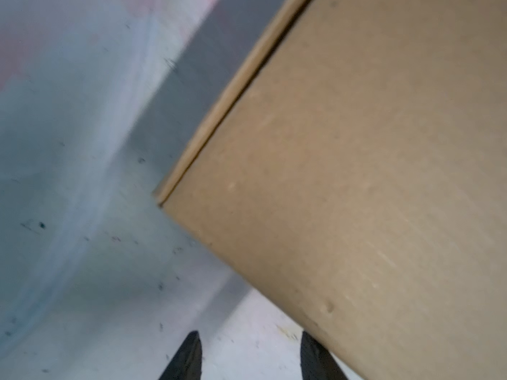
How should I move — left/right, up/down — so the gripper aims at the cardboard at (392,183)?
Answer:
The lateral and vertical move bringing the gripper in line with the cardboard at (392,183) is 4.3 centimetres right and 6.0 centimetres up.
